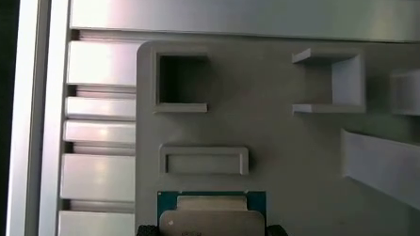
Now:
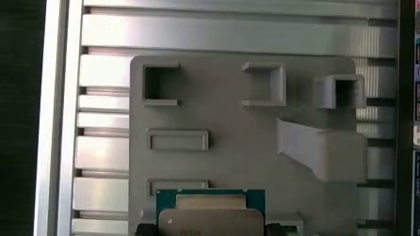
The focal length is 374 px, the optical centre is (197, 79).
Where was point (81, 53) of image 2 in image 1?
[69, 38]
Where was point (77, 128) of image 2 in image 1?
[64, 142]
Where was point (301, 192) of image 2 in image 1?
[376, 231]
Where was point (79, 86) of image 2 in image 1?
[67, 85]
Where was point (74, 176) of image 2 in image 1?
[60, 209]
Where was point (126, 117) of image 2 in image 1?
[132, 127]
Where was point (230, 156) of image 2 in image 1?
[276, 182]
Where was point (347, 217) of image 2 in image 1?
out of view
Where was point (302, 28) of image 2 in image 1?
[373, 5]
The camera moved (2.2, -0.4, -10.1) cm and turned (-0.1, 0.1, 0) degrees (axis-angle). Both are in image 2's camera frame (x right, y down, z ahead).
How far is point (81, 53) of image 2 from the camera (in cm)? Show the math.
In image 1: (69, 38)
Lens distortion: small
With the camera's turn undone = (69, 38) rotated by (0.1, -0.1, 0) degrees = (68, 37)
Disparity in y = 37 - 53 = -16 px
Pixels from centre = 37 - 79 = -42 px
Depth = (focal length * move down - pixels from centre * move ahead) / disparity = (374 * (-0.4) - (-42) * (-10.1)) / (-16) = (-149.6 - 424.2) / (-16) = -573.8 / (-16) = 35.9 cm
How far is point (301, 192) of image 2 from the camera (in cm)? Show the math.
In image 1: (376, 231)
Lens distortion: small
With the camera's turn undone = (376, 231) rotated by (0.1, -0.1, 0) degrees = (375, 230)
Disparity in x = 375 - 301 = 74 px
Pixels from centre = 375 - 197 = 178 px
Depth = (focal length * move right - pixels from centre * move ahead) / disparity = (374 * 2.2 - 178 * (-10.1)) / 74 = (822.8 - (-1797.8)) / 74 = 2620.6 / 74 = 35.4 cm
